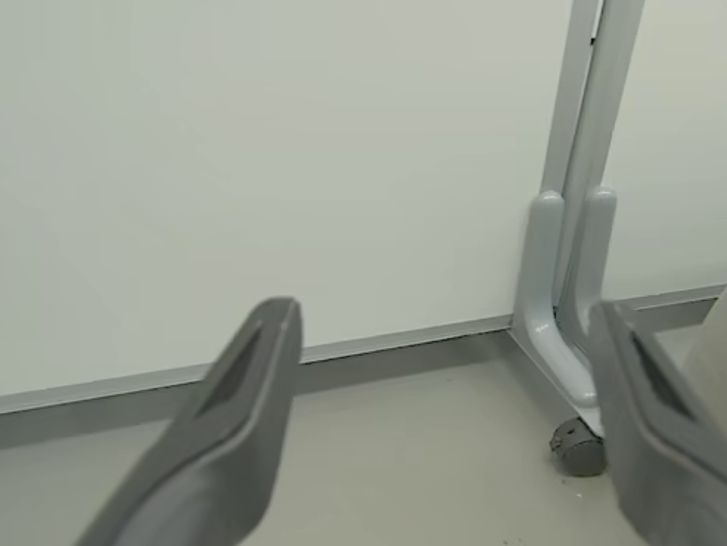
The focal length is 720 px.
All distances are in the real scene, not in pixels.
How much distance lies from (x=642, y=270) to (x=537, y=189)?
0.701 ft

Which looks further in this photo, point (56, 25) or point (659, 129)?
point (659, 129)

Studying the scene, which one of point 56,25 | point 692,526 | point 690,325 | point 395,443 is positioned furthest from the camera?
point 690,325

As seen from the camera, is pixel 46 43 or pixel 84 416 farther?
pixel 84 416

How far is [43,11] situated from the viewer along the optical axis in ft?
1.907

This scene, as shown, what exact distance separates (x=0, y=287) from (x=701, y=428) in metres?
0.684

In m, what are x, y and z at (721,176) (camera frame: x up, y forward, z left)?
(0.120, 0.869, -0.444)

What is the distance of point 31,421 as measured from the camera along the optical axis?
0.811 m

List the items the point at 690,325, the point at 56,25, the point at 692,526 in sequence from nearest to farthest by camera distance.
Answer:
the point at 692,526, the point at 56,25, the point at 690,325

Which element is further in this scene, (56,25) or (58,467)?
(58,467)

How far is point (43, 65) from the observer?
1.963 feet

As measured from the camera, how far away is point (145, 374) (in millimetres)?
752

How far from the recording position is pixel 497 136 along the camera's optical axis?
75.2 cm

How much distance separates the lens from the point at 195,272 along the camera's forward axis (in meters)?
0.716

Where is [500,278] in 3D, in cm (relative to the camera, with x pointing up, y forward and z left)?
(-0.7, 84.1, -16.3)

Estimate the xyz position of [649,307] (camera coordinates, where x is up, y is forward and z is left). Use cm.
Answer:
(-4.5, 92.0, -37.8)

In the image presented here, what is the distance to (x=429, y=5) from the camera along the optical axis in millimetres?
670

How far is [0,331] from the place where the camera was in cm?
68.5

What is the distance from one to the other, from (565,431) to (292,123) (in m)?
0.418

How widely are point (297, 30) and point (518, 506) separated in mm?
504

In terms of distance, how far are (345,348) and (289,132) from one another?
25.7cm

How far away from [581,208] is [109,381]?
0.543 meters

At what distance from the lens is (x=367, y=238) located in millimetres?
761
